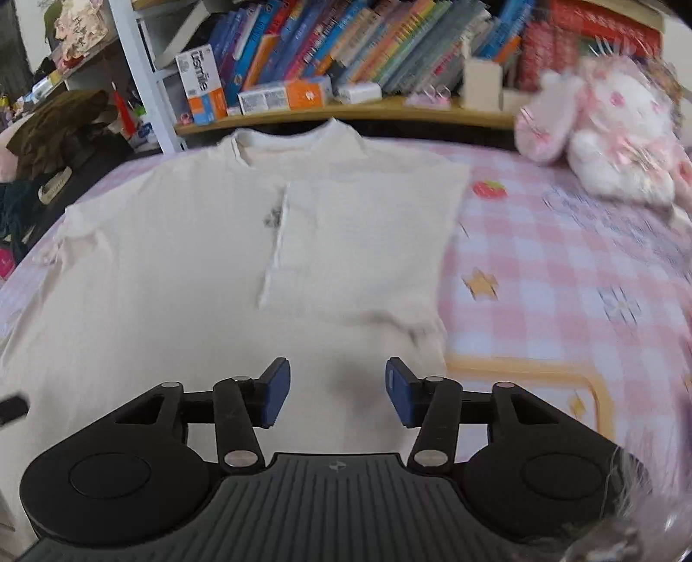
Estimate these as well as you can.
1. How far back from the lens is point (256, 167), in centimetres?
39.6 cm
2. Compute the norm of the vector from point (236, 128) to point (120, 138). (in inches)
13.6 in
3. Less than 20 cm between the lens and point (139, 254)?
No
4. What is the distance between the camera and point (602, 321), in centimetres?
17.8 cm
